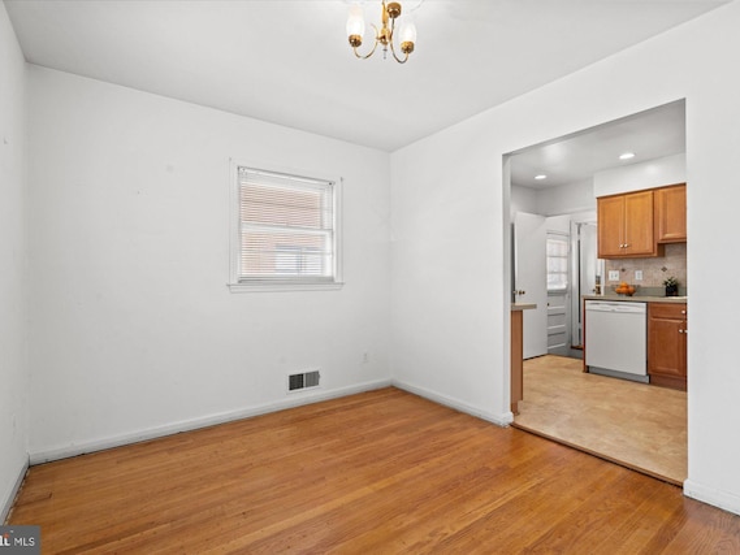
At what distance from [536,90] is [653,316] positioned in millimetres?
3249

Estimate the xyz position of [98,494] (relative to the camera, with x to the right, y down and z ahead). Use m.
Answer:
(-1.64, 1.31, 2.34)

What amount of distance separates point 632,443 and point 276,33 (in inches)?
150

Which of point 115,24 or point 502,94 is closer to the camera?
point 115,24

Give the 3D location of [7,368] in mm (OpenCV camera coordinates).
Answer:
(-2058, 516, 2200)

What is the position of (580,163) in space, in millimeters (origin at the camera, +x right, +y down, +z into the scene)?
(2752, -1496, 5146)

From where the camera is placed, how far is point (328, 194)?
4.24m

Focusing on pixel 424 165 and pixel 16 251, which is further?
pixel 424 165

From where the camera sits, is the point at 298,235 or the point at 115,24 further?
the point at 298,235

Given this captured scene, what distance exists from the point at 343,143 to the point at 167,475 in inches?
136

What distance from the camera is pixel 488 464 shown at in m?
2.72

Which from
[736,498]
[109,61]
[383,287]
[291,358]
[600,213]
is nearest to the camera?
[736,498]

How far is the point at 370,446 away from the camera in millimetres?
3014

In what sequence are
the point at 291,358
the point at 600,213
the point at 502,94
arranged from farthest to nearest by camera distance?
the point at 600,213 → the point at 291,358 → the point at 502,94

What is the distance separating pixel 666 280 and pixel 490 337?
131 inches

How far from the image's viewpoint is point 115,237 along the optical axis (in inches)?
119

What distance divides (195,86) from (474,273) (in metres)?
2.84

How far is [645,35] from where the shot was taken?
2445 mm

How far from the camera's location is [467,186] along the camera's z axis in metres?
3.75

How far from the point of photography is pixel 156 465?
270 centimetres

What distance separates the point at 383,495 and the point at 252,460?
1.02m

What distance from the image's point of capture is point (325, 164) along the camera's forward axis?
164 inches

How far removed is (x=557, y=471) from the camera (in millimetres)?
2619
